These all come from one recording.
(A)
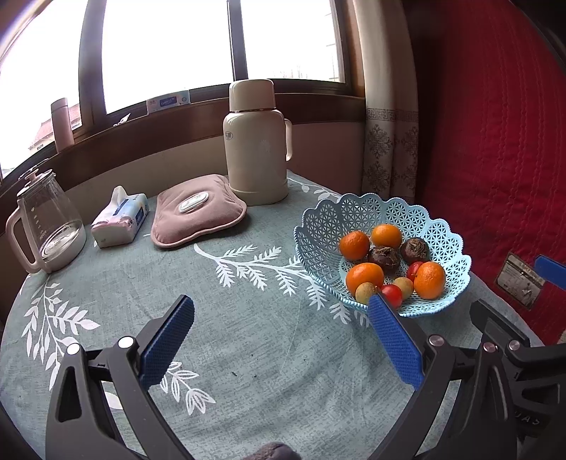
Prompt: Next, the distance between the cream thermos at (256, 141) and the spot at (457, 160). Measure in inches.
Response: 35.6 inches.

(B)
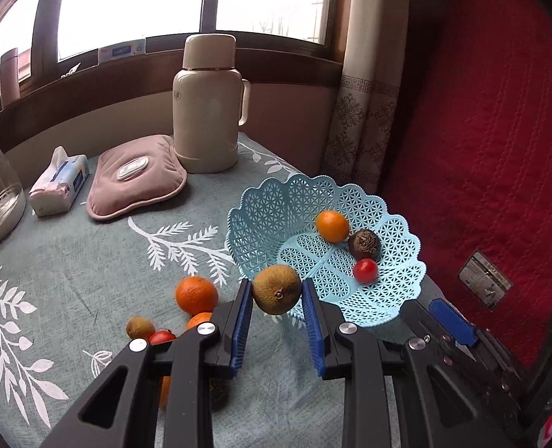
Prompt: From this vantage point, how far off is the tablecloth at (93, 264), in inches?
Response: 8.4 inches.

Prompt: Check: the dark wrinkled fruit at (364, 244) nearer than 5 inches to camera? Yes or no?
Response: No.

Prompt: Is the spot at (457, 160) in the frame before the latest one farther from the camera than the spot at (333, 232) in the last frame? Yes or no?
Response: Yes.

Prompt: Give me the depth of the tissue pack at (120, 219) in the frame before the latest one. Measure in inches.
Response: 12.5 inches.

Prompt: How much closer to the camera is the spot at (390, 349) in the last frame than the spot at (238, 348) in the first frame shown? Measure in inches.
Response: 4.6 inches.

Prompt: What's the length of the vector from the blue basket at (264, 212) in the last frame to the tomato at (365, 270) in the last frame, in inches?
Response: 5.4 inches.

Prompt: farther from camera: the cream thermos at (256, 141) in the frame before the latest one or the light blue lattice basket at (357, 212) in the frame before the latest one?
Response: The cream thermos.

